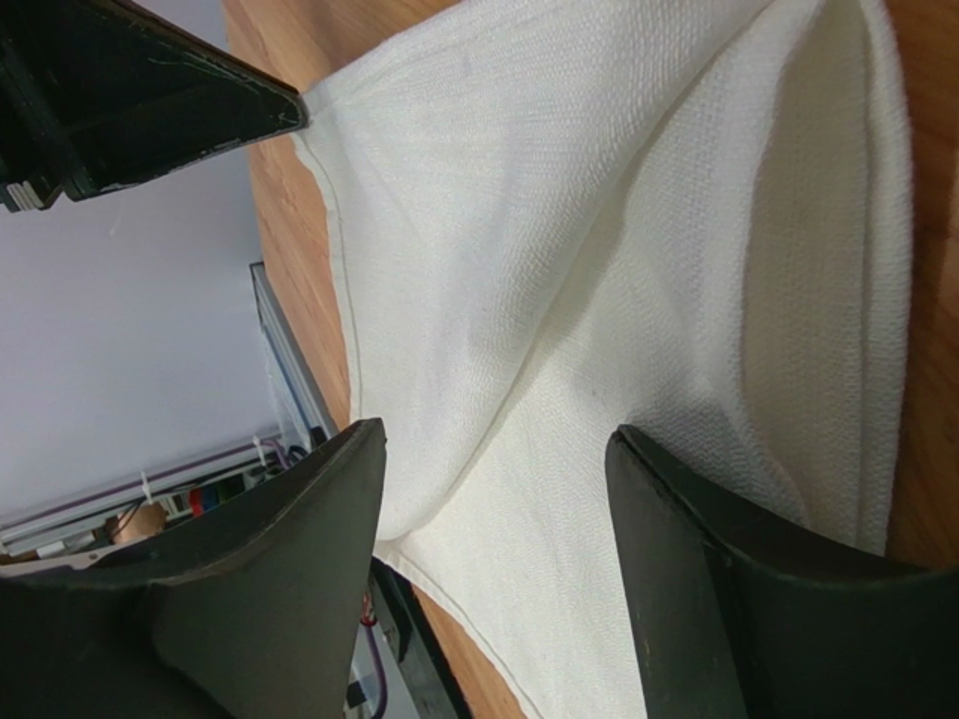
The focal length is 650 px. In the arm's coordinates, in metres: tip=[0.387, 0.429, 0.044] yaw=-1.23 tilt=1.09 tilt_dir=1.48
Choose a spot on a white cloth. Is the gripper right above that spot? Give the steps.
White cloth: pixel (610, 171)
Going straight down, the gripper lands at: (590, 399)
Error right in the image ≈ 0.010 m
Error up in the image ≈ 0.059 m
Image right, in the arm's axes = (cos(yaw), sin(yaw)) = (cos(-1.23), sin(-1.23)) = (0.334, -0.942)
Image up, in the arm's axes = (-sin(yaw), cos(yaw)) = (0.942, 0.334)
Move = error right · image right + error up · image up = 0.010 · (0.334, -0.942) + 0.059 · (0.942, 0.334) = (0.059, 0.010) m
New position = tip + move = (0.387, 0.429) + (0.059, 0.010) = (0.446, 0.439) m
Distance to move = √(0.059² + 0.010²) = 0.060 m
Lined up (within 0.02 m)? 0.060 ≥ 0.02, so no
